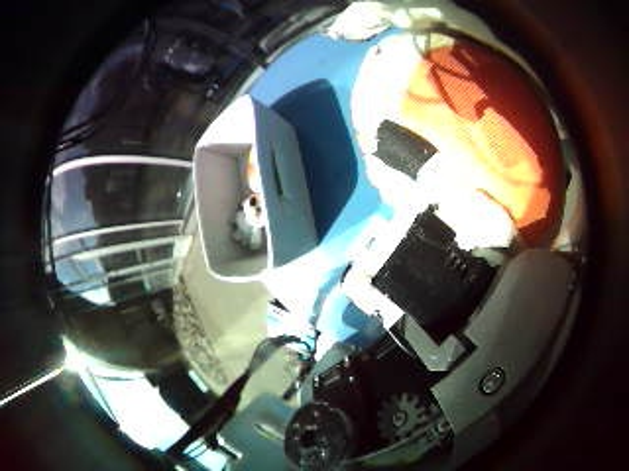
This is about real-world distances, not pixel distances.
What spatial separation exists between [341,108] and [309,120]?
8.3cm

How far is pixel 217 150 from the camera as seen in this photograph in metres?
0.344

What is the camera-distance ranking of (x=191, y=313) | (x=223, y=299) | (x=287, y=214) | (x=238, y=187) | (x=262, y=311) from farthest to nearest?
(x=191, y=313)
(x=223, y=299)
(x=262, y=311)
(x=238, y=187)
(x=287, y=214)

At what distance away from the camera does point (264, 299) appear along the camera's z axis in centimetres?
158.9

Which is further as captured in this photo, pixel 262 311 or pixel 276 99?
pixel 262 311

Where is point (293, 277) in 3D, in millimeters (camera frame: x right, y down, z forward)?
(-54, 126, 400)

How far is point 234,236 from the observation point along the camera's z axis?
363 millimetres

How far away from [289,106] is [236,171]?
0.251 metres

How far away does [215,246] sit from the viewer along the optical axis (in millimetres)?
336

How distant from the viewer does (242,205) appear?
1.404 ft

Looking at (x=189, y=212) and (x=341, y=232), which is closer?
(x=341, y=232)

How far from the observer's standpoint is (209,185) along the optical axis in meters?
0.335

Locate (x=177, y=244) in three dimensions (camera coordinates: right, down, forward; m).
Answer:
(-2.498, 0.225, 2.143)

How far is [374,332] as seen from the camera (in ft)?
1.045

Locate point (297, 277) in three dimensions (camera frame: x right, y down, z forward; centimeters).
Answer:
(-4.2, 12.4, 39.5)

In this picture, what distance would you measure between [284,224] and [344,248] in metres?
0.151

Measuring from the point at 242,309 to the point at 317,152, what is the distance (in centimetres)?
221.3

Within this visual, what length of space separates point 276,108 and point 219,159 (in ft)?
0.740

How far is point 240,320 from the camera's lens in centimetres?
192.9

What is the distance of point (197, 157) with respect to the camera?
0.991 ft

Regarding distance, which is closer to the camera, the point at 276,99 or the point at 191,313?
the point at 276,99

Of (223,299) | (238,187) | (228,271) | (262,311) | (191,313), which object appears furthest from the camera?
(191,313)

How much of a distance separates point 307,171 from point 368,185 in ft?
0.475
